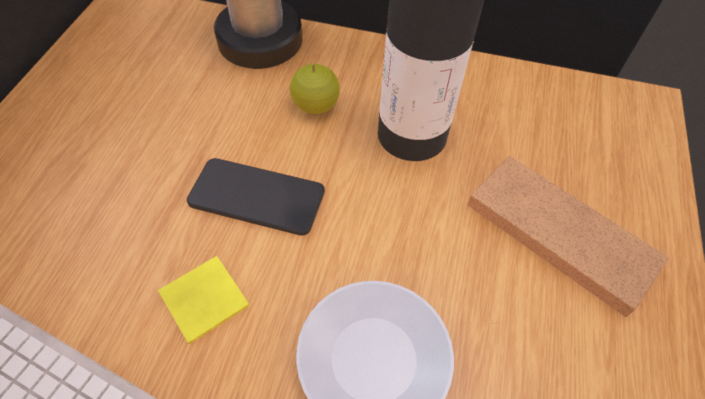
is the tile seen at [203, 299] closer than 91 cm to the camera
Yep.
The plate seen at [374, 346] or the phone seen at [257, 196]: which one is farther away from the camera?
Farther: the phone
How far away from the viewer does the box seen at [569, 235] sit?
It's roughly 53.8 cm from the lens.
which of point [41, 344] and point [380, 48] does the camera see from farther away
Point [380, 48].
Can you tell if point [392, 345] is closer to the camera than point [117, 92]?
Yep.
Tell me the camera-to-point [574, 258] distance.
Estimated at 52.3 cm.
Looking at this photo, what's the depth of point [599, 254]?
Estimated at 52.6 cm.
